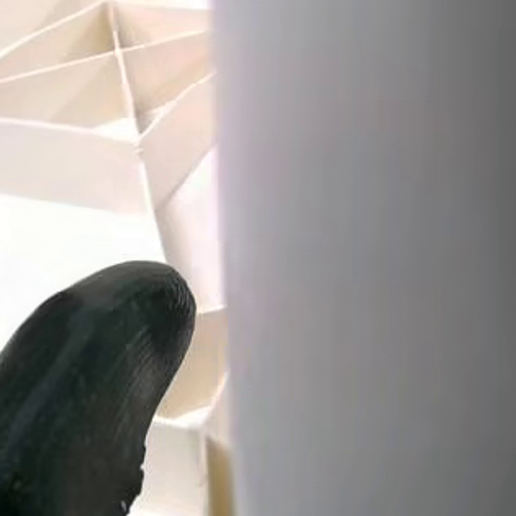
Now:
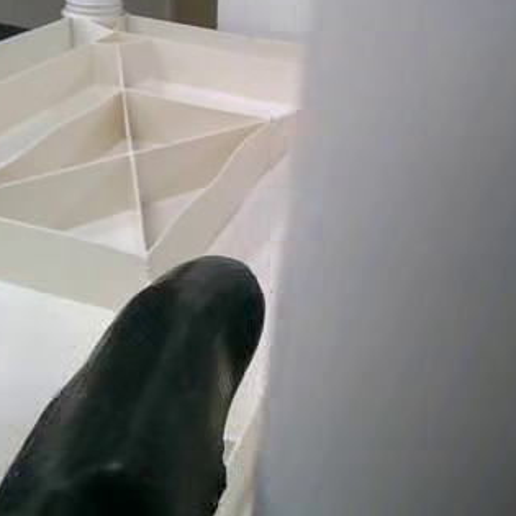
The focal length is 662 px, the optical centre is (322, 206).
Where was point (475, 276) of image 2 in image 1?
out of view
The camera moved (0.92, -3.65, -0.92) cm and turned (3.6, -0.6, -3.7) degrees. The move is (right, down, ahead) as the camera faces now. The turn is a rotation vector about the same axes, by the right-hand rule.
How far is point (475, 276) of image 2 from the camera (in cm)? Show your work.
In image 1: out of view, so can't triangulate
Estimated depth ≈ 5.6 cm
